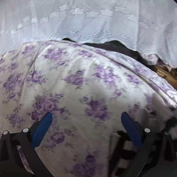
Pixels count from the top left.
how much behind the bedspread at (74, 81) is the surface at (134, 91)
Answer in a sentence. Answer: The difference in camera distance, the surface at (134, 91) minus the bedspread at (74, 81), is 2.8 centimetres.
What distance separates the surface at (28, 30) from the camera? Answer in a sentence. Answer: The distance from the camera to the surface at (28, 30) comes out to 26.9 centimetres.
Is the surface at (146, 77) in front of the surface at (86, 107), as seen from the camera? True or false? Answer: false
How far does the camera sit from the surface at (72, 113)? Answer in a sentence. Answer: In this image, the depth of the surface at (72, 113) is roughly 13.1 centimetres.
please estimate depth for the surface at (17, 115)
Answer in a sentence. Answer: The estimated depth of the surface at (17, 115) from the camera is 10.5 centimetres.
